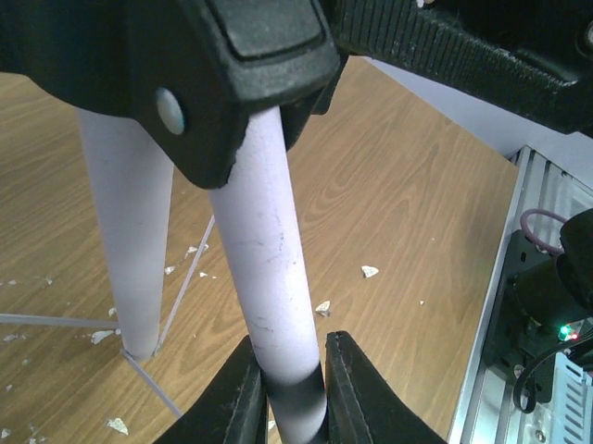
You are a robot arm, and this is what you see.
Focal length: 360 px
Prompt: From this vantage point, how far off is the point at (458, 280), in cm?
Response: 38.4 cm

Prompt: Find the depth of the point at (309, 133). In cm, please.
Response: 42.6 cm

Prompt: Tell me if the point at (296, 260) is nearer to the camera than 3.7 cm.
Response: no

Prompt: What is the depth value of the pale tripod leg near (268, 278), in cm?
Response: 6.4 cm

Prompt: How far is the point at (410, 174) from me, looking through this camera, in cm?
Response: 45.1 cm

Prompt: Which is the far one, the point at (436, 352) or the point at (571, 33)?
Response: the point at (436, 352)

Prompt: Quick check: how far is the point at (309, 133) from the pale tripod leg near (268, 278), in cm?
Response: 38.1 cm

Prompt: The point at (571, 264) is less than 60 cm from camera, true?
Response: yes

